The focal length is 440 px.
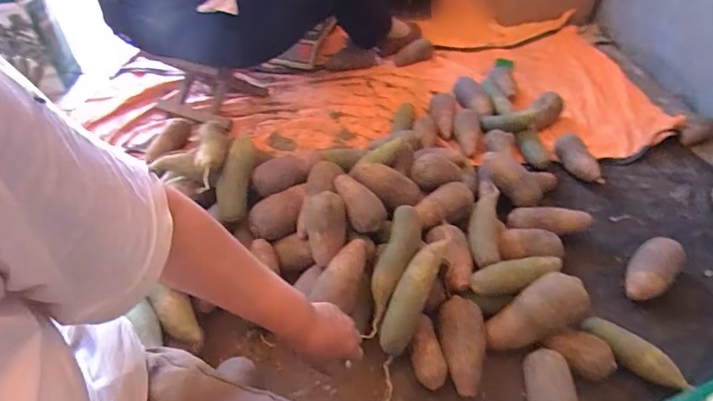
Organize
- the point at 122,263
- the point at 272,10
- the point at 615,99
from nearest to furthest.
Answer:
the point at 122,263
the point at 272,10
the point at 615,99

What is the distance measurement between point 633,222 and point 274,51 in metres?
0.938

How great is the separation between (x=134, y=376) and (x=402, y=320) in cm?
47.5

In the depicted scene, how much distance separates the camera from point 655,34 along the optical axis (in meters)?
1.319

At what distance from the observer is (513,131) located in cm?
113.4

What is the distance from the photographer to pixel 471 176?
103.3cm

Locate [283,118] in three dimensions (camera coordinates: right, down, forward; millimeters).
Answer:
(-201, -225, 1221)

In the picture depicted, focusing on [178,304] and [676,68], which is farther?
[676,68]

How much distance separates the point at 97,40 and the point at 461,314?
1.108 m

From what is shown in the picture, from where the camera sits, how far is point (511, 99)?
1.298 m

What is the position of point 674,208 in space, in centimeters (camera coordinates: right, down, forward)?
(74.0, 2.0, 102.3)

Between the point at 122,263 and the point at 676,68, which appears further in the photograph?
the point at 676,68

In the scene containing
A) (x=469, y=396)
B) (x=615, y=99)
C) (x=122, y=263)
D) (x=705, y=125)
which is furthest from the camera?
(x=615, y=99)

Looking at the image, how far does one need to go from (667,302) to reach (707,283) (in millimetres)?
103

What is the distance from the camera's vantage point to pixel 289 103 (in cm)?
128.2

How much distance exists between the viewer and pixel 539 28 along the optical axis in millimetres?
1531

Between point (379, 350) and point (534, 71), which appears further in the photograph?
point (534, 71)

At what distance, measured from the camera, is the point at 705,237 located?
3.025 feet

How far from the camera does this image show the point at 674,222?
3.110 ft

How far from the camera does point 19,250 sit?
18.2 centimetres

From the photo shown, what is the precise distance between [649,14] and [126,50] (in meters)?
1.516

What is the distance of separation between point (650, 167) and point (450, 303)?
2.359 feet

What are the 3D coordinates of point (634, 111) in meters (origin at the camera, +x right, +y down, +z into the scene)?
(0.790, -0.251, 1.249)
